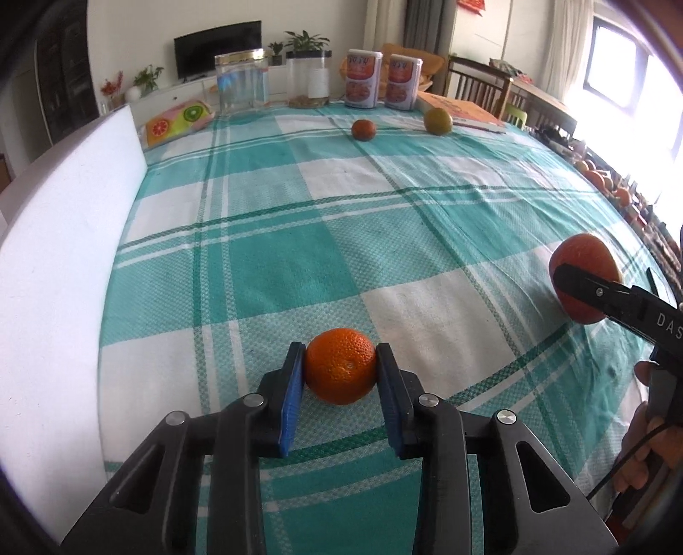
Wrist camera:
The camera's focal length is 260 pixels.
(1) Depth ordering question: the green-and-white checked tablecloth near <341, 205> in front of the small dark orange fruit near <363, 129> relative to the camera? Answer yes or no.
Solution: yes
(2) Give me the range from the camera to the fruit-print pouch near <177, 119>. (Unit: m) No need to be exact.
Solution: roughly 0.30 m
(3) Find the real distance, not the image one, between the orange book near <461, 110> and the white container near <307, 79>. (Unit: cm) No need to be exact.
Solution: roughly 32 cm
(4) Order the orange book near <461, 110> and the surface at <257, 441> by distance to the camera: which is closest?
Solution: the surface at <257, 441>
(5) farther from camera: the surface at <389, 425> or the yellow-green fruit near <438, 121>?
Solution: the yellow-green fruit near <438, 121>
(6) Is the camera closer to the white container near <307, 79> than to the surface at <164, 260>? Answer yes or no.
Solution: no
